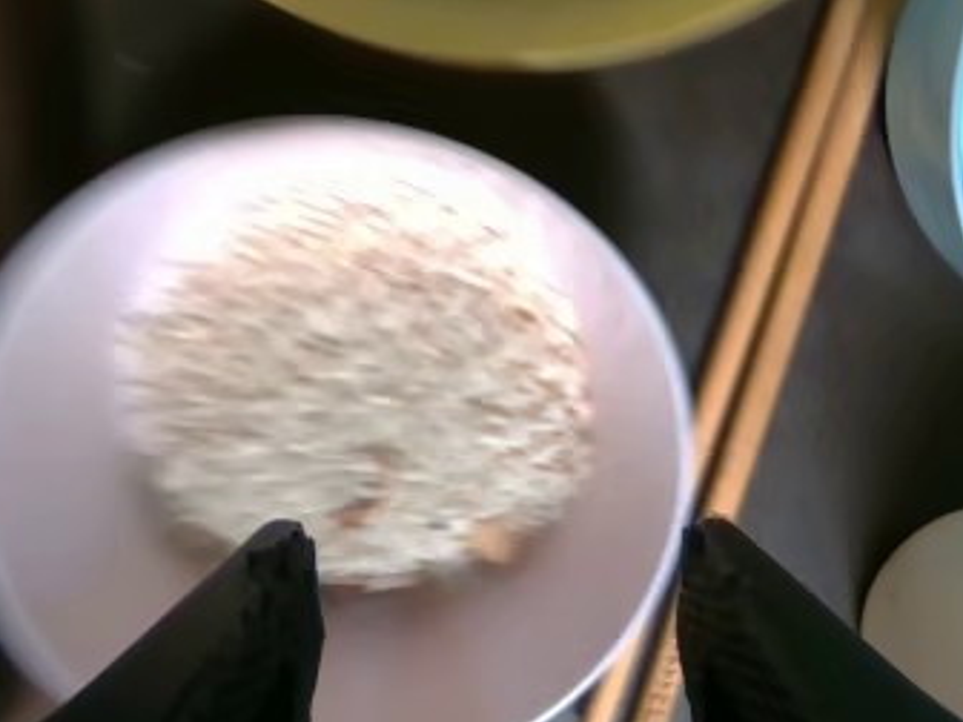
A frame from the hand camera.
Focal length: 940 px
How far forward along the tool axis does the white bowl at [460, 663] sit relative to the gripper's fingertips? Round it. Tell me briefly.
Still 6 cm.

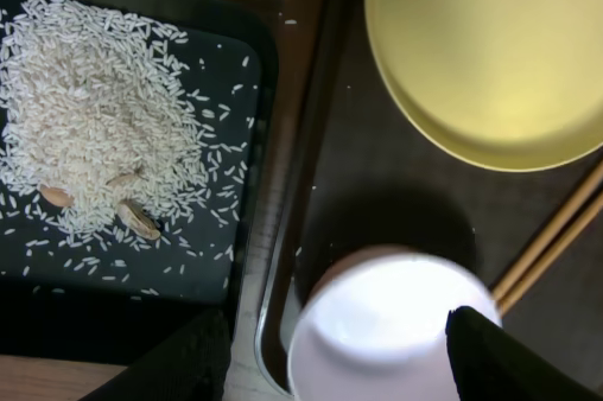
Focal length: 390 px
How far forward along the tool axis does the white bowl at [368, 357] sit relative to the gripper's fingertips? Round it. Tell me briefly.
Still 11 cm.

